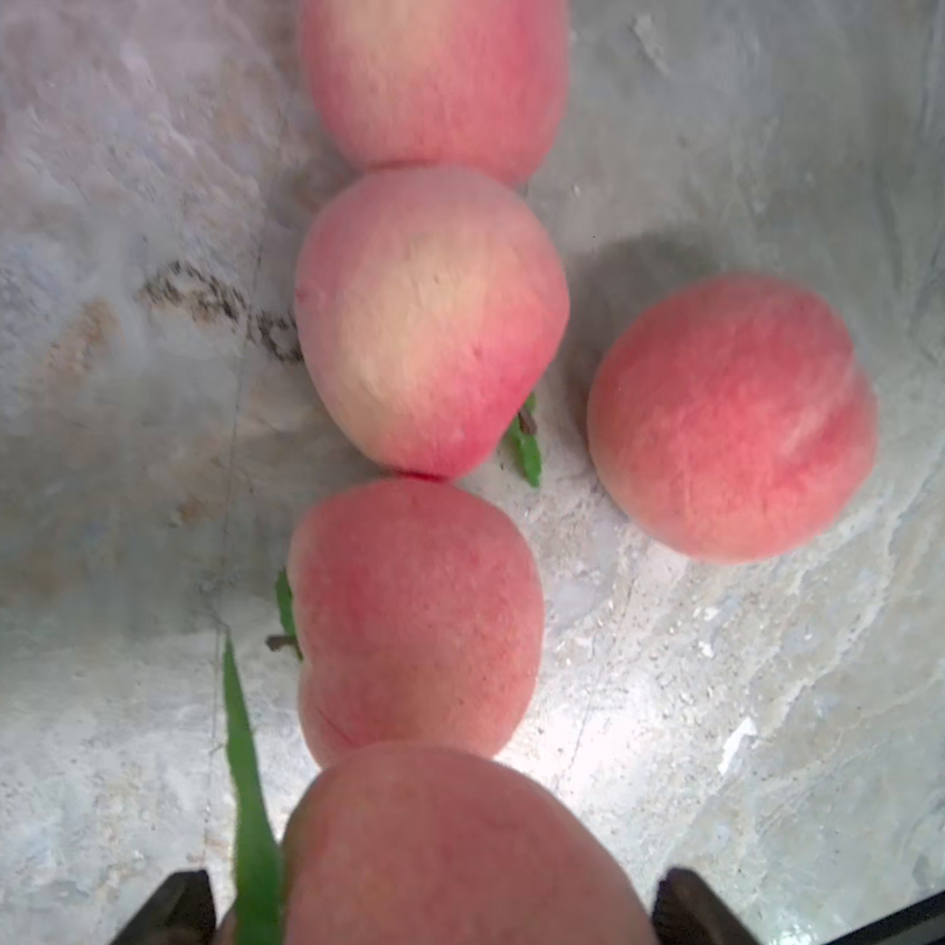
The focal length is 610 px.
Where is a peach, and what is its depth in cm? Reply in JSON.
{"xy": [429, 277], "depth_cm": 14.0}
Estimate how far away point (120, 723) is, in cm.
20.1
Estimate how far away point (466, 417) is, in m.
0.153
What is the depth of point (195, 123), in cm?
19.9
